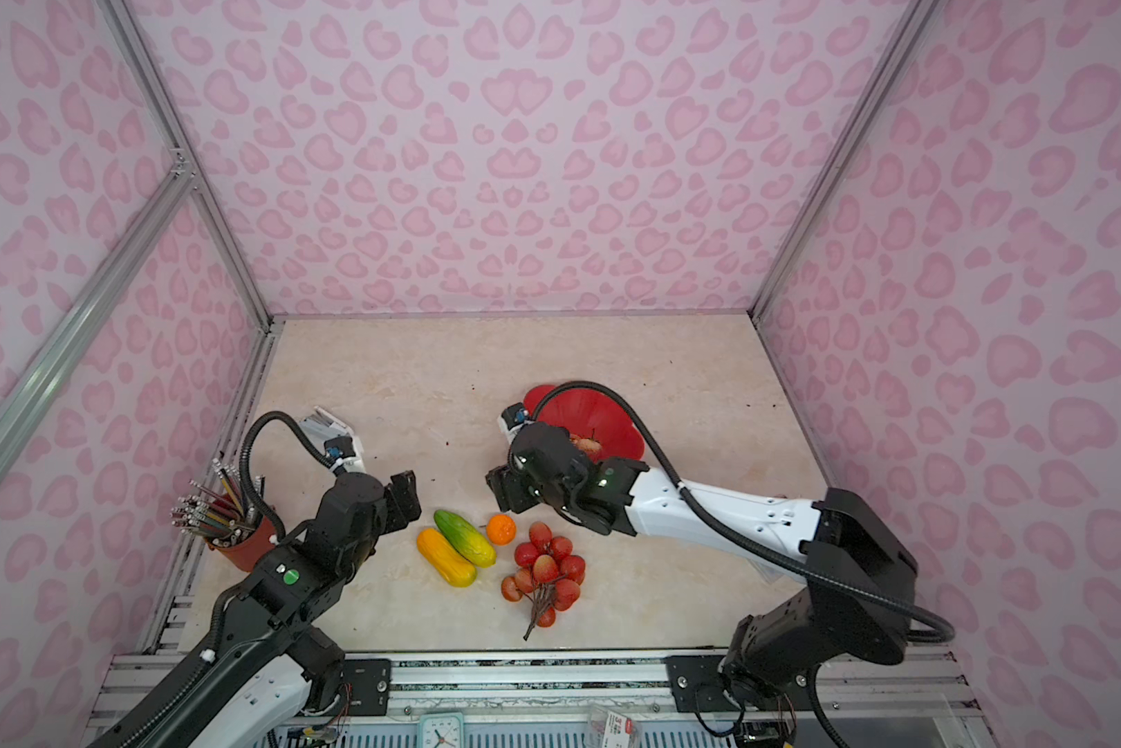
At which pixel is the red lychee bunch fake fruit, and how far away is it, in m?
(548, 574), 0.766 m
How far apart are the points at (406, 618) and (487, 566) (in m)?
0.147
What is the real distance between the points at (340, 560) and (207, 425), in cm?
63.9
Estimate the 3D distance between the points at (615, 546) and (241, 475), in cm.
62.1
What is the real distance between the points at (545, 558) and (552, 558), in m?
0.013
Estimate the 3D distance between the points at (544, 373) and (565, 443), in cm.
50.1
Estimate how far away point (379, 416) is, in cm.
105.9
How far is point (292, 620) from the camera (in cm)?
51.9
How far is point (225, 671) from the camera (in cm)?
47.4
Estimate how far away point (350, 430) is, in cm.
100.6
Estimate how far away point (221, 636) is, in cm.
49.1
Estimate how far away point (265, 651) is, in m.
0.503
